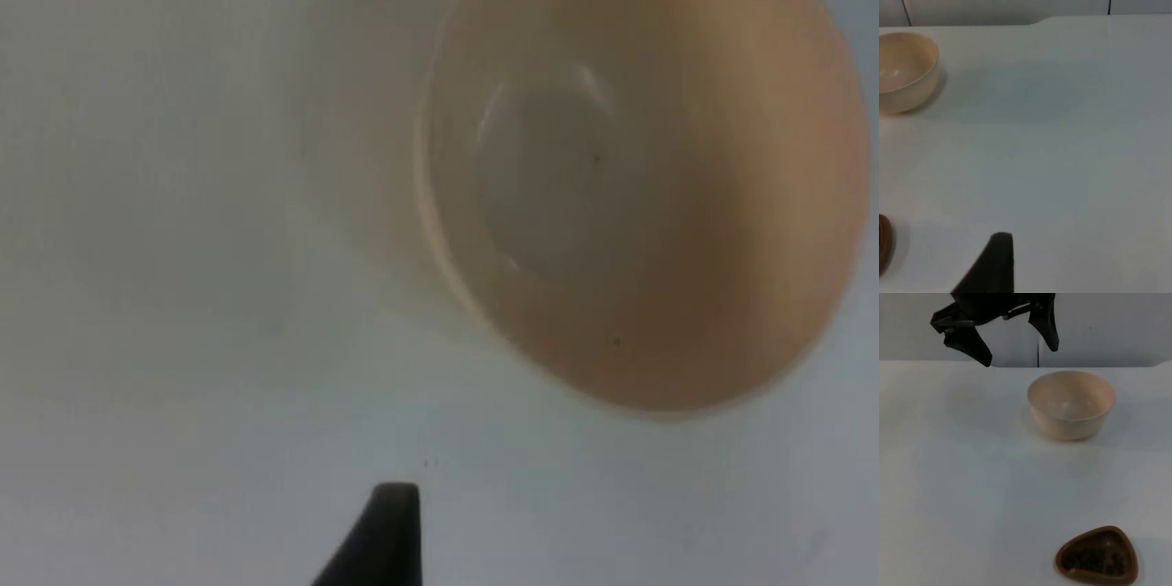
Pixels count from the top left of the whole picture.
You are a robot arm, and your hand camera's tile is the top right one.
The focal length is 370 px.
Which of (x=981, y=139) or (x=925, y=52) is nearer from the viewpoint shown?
(x=981, y=139)

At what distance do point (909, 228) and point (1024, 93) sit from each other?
273 millimetres

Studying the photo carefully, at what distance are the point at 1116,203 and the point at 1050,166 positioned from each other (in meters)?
0.10

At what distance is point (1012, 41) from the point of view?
0.70m

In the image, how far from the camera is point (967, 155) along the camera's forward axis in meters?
0.52

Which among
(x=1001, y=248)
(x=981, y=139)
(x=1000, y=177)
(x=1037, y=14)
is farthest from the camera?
(x=1037, y=14)

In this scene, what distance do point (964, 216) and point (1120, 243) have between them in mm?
186

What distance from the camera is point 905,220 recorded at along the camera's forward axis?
455 millimetres

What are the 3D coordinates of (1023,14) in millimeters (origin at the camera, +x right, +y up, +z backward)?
(-4, 261, -751)

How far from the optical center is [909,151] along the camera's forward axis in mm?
530

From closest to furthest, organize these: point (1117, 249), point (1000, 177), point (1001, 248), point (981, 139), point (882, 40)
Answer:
point (1001, 248) < point (1117, 249) < point (1000, 177) < point (981, 139) < point (882, 40)

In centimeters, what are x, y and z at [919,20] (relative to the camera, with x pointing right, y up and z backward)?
(-21.6, 25.6, -77.3)

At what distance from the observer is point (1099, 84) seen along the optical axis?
0.60m

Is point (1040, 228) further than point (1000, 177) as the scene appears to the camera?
No

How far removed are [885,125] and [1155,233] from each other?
0.41 m

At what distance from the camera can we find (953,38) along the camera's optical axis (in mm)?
718

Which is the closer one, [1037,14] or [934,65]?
[934,65]

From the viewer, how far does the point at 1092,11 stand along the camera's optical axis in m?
0.74

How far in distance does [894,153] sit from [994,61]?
243mm

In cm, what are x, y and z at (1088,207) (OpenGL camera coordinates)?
(7.6, -7.4, -44.8)

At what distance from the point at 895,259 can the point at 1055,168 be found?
0.22 m

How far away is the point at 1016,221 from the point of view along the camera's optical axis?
1.451 ft

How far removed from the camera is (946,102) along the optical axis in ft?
1.95
